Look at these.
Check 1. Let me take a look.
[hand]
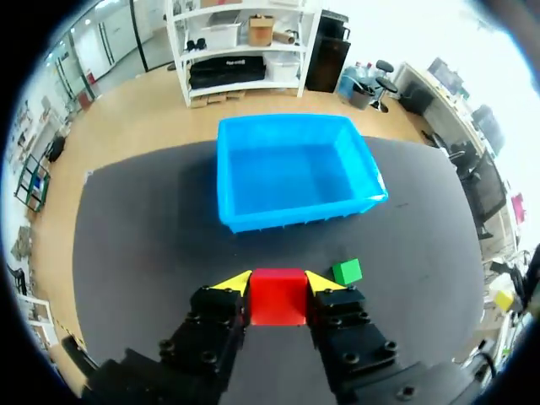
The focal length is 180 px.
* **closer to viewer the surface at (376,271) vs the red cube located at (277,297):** The red cube located at (277,297)
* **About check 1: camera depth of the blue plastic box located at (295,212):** 19.6 cm
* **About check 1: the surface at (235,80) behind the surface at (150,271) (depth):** 108.0 cm
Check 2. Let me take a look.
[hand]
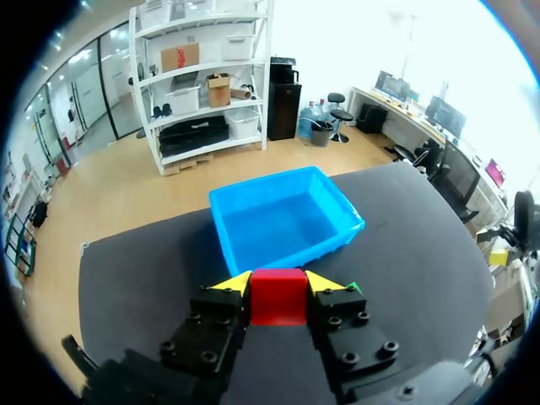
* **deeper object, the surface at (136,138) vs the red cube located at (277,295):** The surface at (136,138)
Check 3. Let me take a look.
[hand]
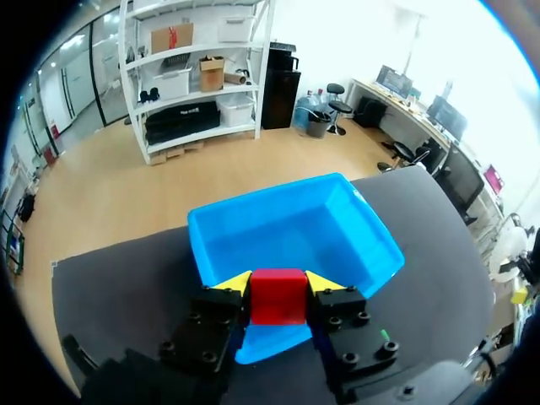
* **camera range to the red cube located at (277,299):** 10.3 cm
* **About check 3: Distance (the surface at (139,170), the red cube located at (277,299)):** 171.0 cm
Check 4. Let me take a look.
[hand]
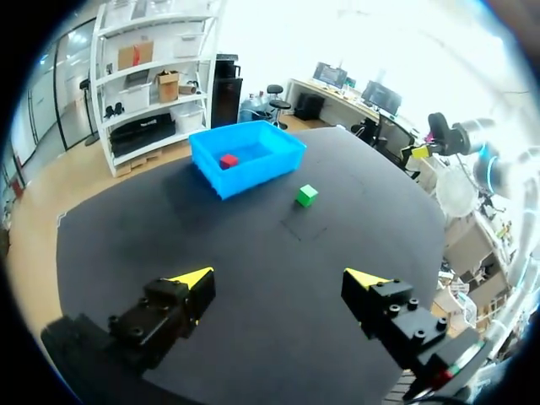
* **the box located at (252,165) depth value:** 32.2 cm
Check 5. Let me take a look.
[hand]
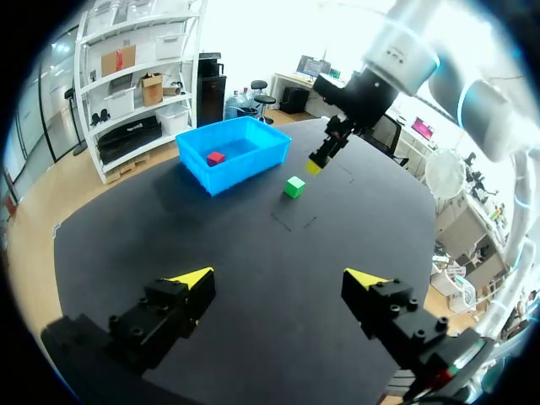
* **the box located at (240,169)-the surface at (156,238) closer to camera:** The surface at (156,238)
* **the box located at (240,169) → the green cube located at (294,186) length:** 11.4 cm
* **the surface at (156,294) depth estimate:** 6.4 cm
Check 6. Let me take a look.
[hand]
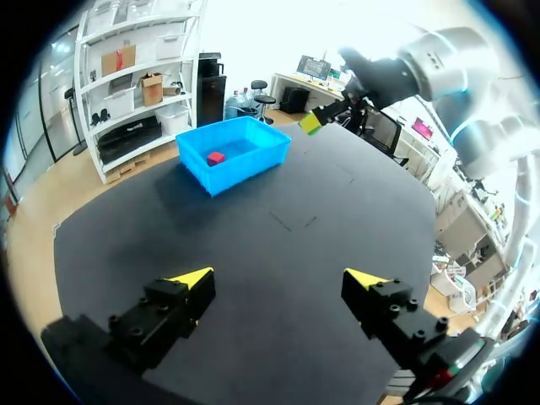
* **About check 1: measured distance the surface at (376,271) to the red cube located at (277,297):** 22.7 cm
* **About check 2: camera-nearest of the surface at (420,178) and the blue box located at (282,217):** The blue box located at (282,217)
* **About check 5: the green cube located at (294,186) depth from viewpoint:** 35.8 cm
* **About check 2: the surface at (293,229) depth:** 33.9 cm
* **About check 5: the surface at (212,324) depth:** 18.6 cm
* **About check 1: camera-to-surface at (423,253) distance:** 26.5 cm
